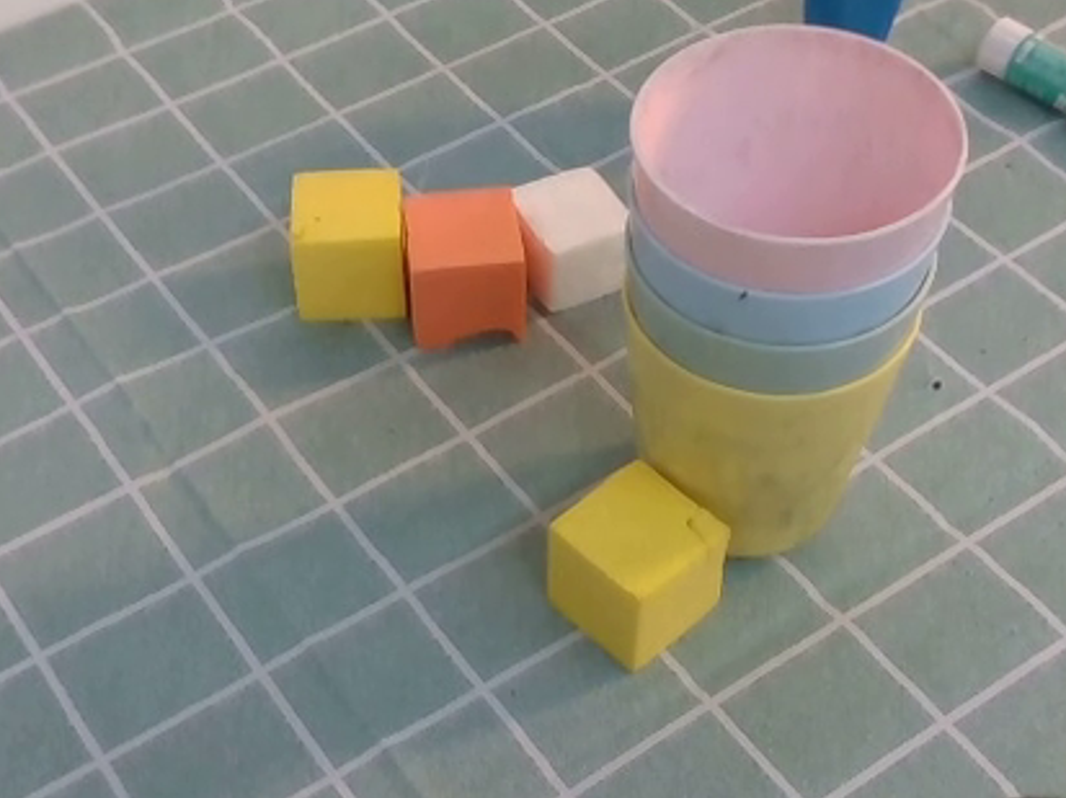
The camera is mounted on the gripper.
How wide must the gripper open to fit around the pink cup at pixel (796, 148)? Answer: 3.0 inches
